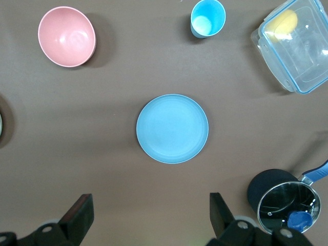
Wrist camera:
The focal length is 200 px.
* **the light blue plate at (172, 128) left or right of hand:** Right
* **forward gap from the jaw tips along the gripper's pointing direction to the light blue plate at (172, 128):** 41 centimeters
